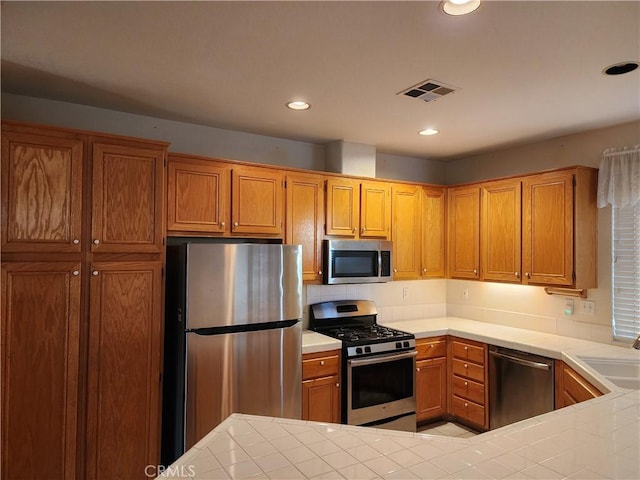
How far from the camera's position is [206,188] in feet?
9.56

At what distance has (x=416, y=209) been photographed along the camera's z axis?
394 centimetres

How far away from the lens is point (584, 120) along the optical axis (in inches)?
117

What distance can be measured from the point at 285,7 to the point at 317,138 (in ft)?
6.49

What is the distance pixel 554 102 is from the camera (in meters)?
2.62

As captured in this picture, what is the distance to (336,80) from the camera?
2303mm

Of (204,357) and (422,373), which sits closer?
(204,357)

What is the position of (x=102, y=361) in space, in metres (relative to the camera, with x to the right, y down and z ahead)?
(-1.21, 0.68, 2.34)

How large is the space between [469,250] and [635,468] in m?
2.85

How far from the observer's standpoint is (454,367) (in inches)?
145

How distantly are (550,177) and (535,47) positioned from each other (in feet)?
5.20

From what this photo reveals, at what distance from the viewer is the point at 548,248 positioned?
3.22 meters

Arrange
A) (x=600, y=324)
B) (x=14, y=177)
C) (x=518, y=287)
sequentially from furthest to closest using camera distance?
(x=518, y=287) > (x=600, y=324) > (x=14, y=177)

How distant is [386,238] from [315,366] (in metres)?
1.34

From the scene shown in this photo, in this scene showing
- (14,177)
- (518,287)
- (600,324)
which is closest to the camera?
(14,177)

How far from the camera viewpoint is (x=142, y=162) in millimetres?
2484

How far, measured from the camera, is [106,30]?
1781 millimetres

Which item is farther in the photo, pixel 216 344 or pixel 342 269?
pixel 342 269

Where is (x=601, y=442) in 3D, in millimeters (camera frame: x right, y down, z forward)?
(862, 620, 1282)

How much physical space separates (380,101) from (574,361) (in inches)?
81.0

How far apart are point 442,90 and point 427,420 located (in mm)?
2747

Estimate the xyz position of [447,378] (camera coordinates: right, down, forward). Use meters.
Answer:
(1.13, 1.23, 3.71)

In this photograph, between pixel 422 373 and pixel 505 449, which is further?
pixel 422 373
